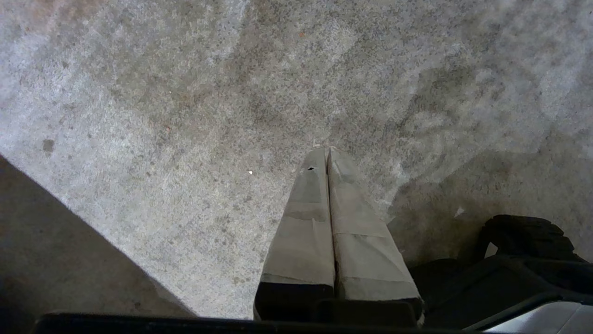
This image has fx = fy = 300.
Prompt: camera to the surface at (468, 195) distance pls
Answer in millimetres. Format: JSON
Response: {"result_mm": 499}

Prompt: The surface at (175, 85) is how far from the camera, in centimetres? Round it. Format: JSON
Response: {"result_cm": 46}

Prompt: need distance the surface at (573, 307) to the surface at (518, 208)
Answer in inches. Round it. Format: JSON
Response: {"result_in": 11}

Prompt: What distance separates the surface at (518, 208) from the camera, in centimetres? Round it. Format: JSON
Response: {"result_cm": 50}

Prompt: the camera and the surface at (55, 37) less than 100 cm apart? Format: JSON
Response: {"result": true}

